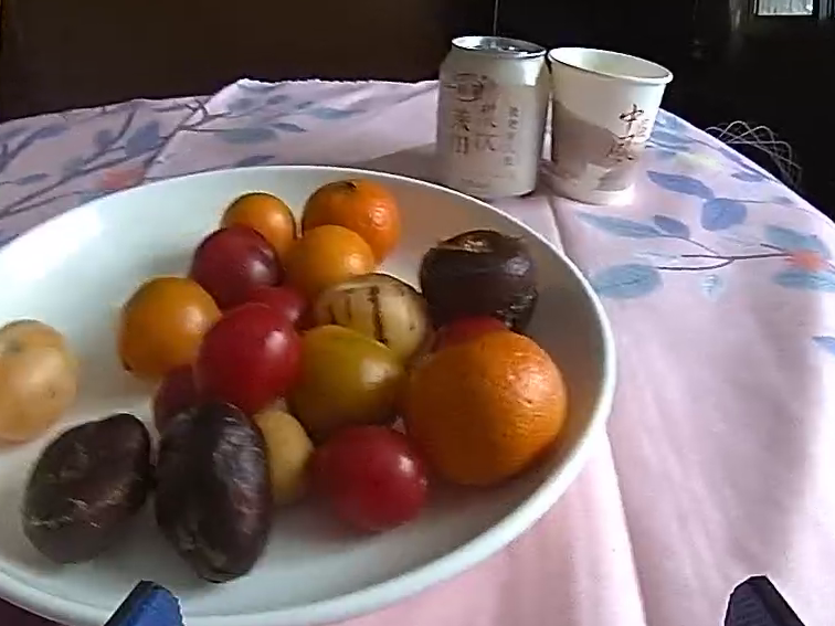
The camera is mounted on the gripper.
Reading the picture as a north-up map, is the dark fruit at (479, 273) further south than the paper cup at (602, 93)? yes
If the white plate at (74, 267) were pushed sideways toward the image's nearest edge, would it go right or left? left
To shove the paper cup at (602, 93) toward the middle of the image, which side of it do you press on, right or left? right
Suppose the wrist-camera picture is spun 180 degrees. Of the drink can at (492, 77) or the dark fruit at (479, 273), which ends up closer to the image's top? the dark fruit
